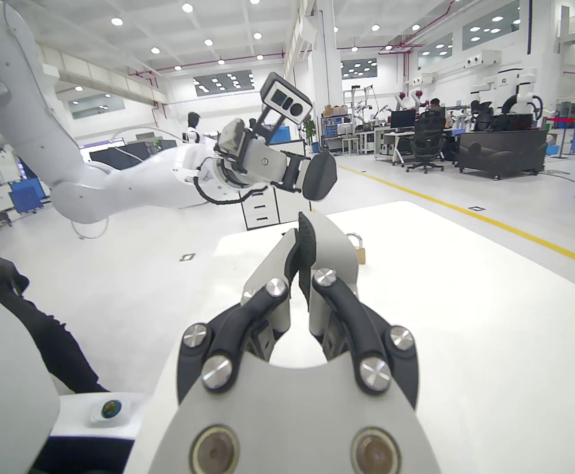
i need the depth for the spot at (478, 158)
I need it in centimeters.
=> About 343.8 cm
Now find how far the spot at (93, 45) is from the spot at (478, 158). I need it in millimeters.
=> About 8413 mm
